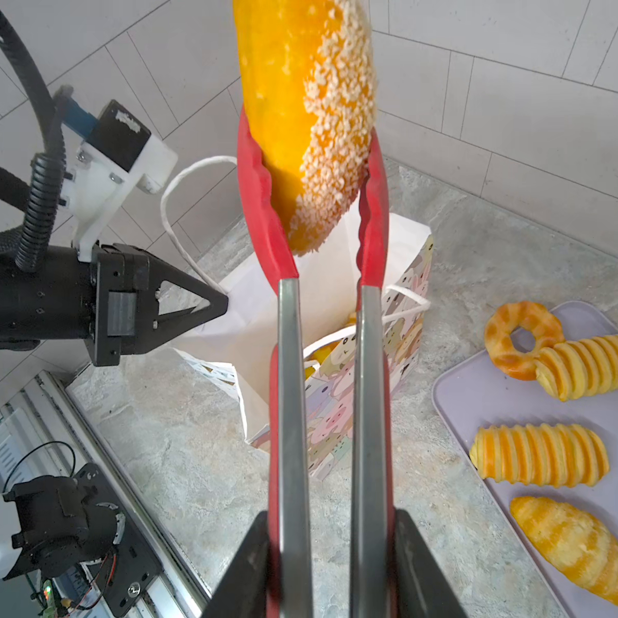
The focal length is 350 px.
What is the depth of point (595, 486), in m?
0.413
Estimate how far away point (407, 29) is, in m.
0.529
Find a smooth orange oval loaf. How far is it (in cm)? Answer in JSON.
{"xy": [304, 41], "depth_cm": 9.8}
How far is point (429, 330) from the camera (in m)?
0.535
